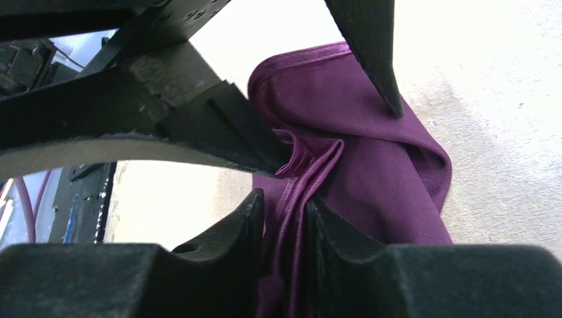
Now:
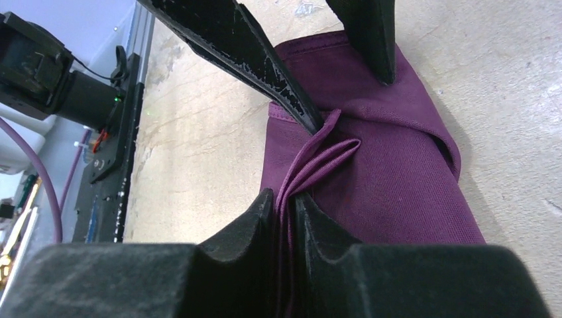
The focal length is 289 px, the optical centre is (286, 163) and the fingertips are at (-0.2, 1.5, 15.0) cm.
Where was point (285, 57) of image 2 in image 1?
[275, 71]
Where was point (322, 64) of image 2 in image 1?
[312, 78]
